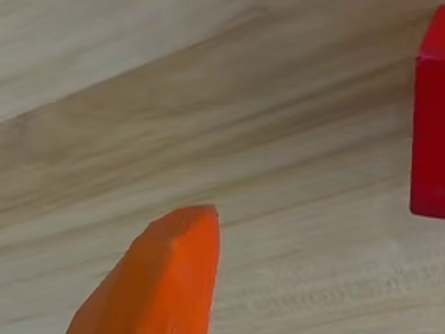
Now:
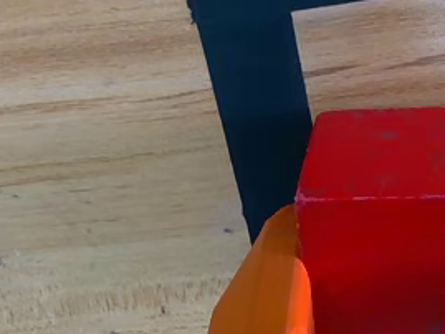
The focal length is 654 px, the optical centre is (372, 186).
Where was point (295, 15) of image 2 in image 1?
out of view
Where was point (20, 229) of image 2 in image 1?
out of view
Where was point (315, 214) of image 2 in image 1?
moved
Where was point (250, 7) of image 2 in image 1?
out of view
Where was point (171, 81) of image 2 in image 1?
out of view
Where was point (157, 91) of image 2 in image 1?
out of view
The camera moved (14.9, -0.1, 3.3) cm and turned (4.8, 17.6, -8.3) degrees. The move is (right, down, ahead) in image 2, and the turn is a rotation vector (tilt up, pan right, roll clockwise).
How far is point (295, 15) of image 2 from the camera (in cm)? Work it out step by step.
Match in image 1: out of view, so can't triangulate
Depth by eye ≈ 13.5 cm
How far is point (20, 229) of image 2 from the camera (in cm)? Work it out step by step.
Match in image 1: out of view, so can't triangulate
Depth by eye ≈ 15.7 cm
